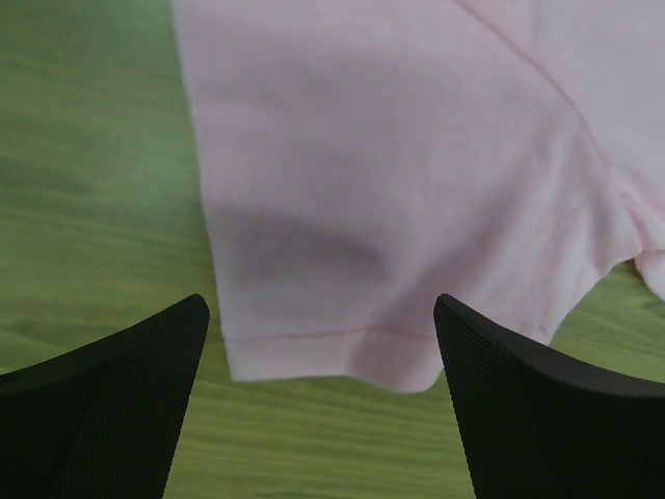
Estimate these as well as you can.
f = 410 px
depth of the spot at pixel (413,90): 14.6 centimeters.
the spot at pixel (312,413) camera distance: 20.7 centimeters.
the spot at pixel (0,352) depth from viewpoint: 18.2 centimeters.
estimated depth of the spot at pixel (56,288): 17.1 centimeters.
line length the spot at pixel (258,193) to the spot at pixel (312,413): 11.7 centimeters.
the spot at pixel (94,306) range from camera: 17.5 centimeters.
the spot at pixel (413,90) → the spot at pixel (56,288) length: 16.5 centimeters.
